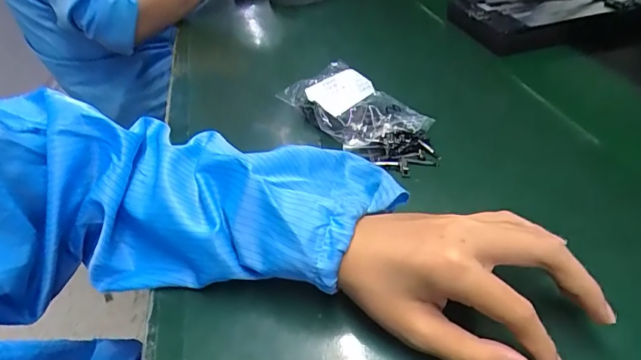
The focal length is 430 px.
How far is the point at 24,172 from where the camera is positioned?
285 millimetres

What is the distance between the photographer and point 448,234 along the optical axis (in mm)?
234

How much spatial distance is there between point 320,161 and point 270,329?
12.2 cm

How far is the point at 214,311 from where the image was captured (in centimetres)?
29.1

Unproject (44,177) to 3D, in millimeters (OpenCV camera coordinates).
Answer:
(-191, -2, 298)

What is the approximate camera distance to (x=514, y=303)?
0.711 ft

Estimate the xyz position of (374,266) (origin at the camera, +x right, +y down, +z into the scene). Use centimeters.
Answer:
(3.1, 4.9, 24.4)

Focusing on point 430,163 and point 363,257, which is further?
point 430,163

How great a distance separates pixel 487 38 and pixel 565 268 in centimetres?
46.2

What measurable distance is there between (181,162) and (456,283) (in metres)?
0.21

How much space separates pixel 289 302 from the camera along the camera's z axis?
0.29 meters

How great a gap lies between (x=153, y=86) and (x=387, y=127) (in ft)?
2.07

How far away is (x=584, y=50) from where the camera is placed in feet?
2.27

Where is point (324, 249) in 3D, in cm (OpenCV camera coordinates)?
(0.2, 4.2, 25.8)

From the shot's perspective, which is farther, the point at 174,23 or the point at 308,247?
the point at 174,23

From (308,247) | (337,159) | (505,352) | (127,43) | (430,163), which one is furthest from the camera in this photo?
(127,43)

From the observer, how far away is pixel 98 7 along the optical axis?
67.8 cm

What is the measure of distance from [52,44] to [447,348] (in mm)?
900

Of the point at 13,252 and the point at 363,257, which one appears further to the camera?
the point at 13,252

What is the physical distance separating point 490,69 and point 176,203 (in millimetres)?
527

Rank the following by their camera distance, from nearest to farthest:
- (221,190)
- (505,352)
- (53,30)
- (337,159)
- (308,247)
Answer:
(505,352) < (308,247) < (221,190) < (337,159) < (53,30)

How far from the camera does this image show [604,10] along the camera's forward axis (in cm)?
60.9

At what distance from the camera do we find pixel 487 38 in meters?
0.60
